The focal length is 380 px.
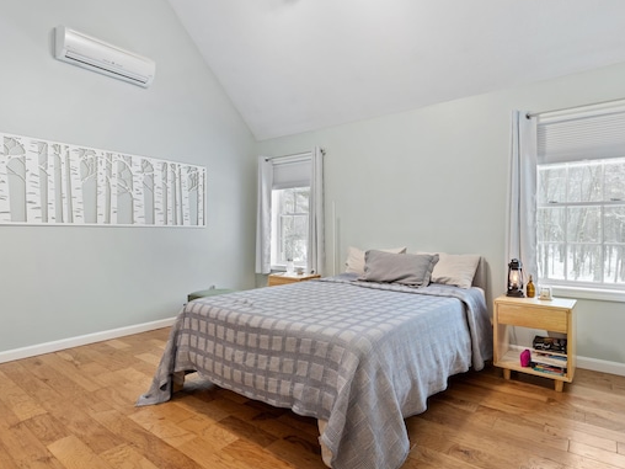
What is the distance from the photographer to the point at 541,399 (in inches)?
90.0

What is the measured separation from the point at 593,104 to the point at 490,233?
1.23m

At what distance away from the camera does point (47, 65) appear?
3497 mm

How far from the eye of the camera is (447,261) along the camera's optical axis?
10.6 ft

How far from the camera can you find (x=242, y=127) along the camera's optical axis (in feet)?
16.9

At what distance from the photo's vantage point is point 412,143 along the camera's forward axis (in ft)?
12.2

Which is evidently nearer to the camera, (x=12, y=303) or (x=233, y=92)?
(x=12, y=303)

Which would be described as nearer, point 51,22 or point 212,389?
point 212,389

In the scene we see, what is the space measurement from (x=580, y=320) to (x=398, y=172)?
2.07m

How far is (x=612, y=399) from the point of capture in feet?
7.33

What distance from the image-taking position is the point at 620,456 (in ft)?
5.43

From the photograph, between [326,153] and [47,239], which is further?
[326,153]

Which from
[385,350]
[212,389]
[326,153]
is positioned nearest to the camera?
[385,350]

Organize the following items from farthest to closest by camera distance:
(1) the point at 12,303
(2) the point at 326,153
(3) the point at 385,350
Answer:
(2) the point at 326,153 > (1) the point at 12,303 > (3) the point at 385,350

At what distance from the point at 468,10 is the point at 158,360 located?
3.74 metres

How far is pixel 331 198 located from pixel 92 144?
245 cm

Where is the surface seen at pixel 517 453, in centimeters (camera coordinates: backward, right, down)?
(-171, 98, 104)

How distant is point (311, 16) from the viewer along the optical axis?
138 inches

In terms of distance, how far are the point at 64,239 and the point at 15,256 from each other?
1.24 feet

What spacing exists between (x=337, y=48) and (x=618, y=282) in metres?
3.14

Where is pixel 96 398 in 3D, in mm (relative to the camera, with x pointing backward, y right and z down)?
(-2513, -1369, 1048)

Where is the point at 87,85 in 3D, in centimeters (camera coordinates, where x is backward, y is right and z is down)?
(-374, -209, -140)

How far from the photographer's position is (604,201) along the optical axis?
2.76 m
